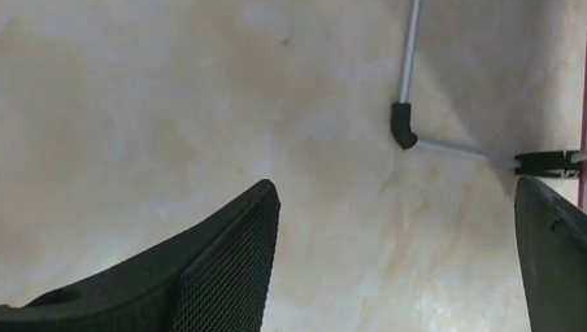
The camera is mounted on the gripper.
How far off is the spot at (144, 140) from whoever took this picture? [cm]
23.9

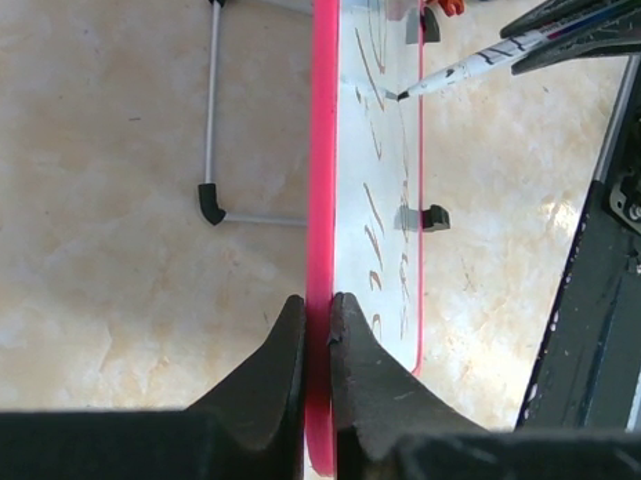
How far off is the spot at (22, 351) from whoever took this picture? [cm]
30.9

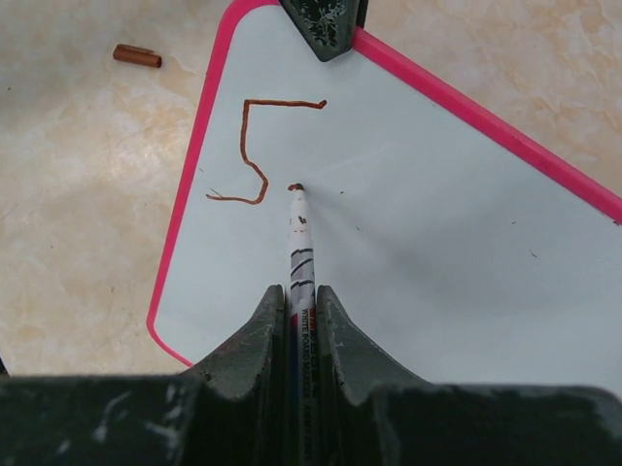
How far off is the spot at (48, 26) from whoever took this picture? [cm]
38.9

